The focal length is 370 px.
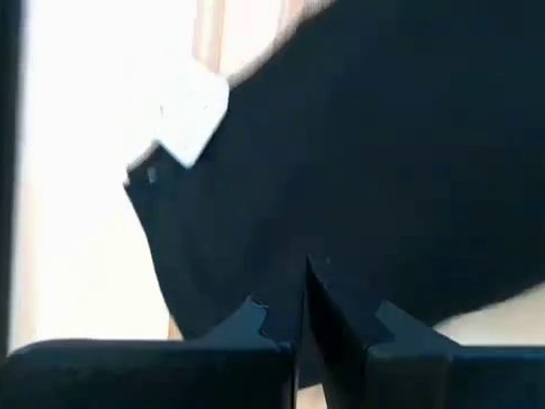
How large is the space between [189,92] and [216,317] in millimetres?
104

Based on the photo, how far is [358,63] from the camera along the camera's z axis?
0.435 ft

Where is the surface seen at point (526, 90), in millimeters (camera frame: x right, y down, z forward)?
(75, -34, 108)

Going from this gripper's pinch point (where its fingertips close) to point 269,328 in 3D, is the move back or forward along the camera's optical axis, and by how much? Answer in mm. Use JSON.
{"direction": "back", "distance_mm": 48}

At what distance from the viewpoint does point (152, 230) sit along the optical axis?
7.26 inches

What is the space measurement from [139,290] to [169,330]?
1.08 inches

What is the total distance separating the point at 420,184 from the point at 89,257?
0.595 feet

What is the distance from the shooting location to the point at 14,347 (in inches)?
9.74

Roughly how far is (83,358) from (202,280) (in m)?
0.14

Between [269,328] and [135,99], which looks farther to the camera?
[135,99]

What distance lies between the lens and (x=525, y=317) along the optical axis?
0.11 meters

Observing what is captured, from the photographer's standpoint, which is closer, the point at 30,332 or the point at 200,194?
the point at 200,194

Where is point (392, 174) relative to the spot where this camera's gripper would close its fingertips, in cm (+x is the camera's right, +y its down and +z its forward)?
(3.1, -3.1, 1.8)

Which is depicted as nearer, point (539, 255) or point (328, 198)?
point (539, 255)

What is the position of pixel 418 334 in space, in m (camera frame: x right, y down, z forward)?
(0.024, 0.022, 0.061)

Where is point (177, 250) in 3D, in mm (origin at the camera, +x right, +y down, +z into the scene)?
(-46, 22, 177)

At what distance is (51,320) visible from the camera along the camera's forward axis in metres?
0.23

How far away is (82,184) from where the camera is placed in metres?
0.21

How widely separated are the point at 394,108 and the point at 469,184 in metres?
0.04

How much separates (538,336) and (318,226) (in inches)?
3.05

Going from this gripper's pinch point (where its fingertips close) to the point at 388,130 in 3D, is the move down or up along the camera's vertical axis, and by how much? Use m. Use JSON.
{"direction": "up", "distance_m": 0.046}

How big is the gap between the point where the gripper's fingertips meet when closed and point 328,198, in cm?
3.9

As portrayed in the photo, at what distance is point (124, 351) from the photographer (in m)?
0.03

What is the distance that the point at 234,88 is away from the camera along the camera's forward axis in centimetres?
15.9

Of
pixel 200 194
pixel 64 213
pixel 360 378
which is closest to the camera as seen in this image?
pixel 360 378

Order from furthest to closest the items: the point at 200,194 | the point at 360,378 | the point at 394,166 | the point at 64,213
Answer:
1. the point at 64,213
2. the point at 200,194
3. the point at 394,166
4. the point at 360,378

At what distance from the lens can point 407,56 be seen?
0.12 m
